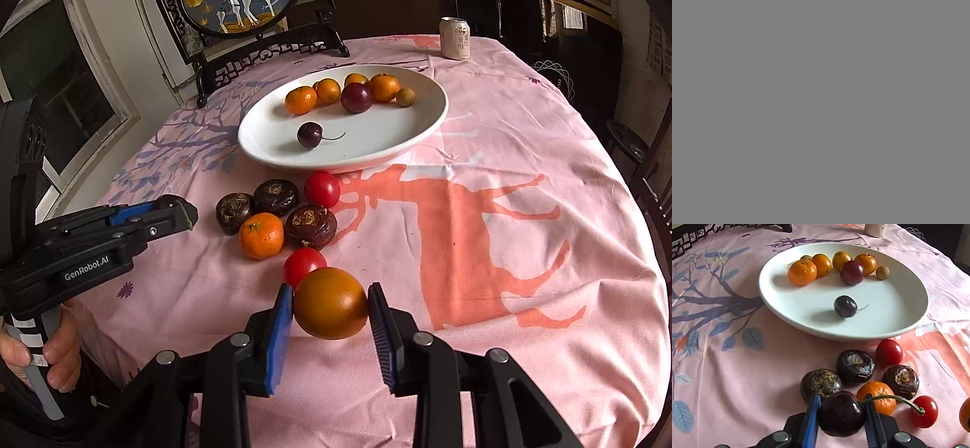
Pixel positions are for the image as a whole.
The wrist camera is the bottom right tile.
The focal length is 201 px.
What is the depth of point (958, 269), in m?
0.443
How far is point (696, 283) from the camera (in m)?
0.298
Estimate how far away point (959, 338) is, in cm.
27.5
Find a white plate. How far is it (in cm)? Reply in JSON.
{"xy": [889, 323], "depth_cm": 26.6}
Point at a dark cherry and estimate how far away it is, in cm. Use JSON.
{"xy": [840, 413], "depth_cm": 10.6}
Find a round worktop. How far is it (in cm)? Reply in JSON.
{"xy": [677, 369], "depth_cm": 18.4}
